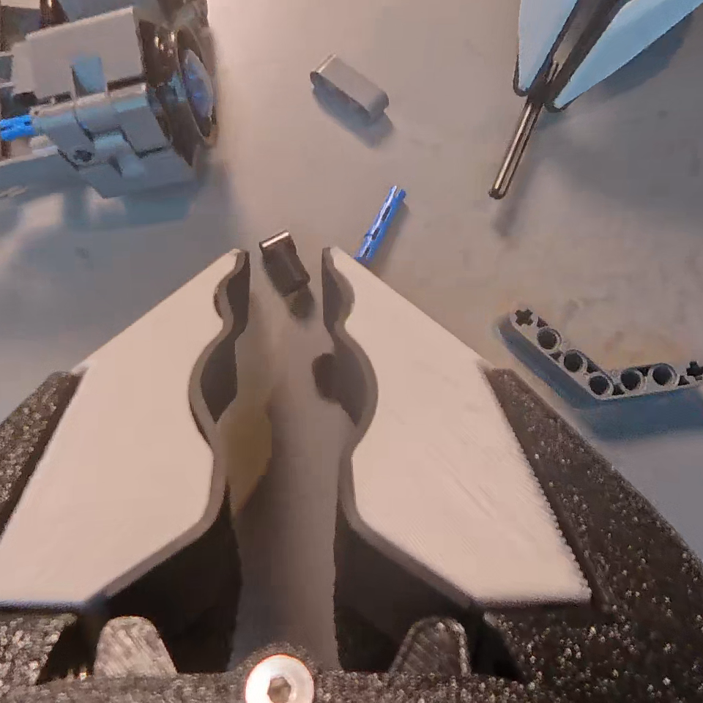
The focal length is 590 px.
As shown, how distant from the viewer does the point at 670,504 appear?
0.155 meters

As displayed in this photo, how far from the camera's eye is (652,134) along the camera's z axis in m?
0.178

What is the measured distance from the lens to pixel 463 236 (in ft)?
0.542

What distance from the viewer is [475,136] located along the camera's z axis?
17.3 cm

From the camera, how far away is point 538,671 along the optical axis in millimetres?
62

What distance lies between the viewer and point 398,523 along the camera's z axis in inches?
2.92

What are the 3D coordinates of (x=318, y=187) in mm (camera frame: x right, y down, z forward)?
(-11, -47, 164)

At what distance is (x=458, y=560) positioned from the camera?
7.1 centimetres

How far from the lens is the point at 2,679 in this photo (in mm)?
56

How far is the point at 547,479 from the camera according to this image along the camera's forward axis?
0.082m
